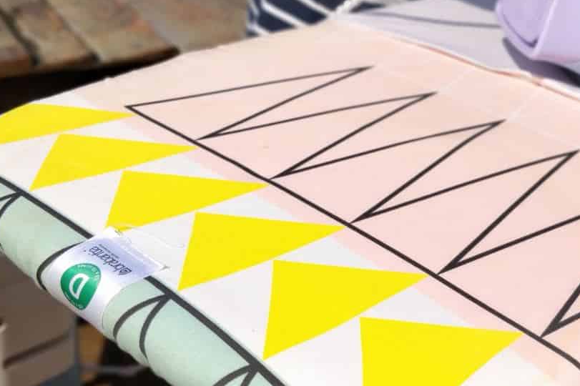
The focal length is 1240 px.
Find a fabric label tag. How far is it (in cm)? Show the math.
Position in the image: (97, 273)
Edge pixels: (51, 293), (143, 254)
Size in the image = √((143 − 51)² + (293 − 254)²) = 100 px
True size ≈ 6.0 cm
Distance = focal length × true size ÷ size in the image = 1240 × 6.0 ÷ 100 = 74.4 cm
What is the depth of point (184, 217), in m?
0.783
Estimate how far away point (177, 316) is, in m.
0.720
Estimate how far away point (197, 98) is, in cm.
91.1
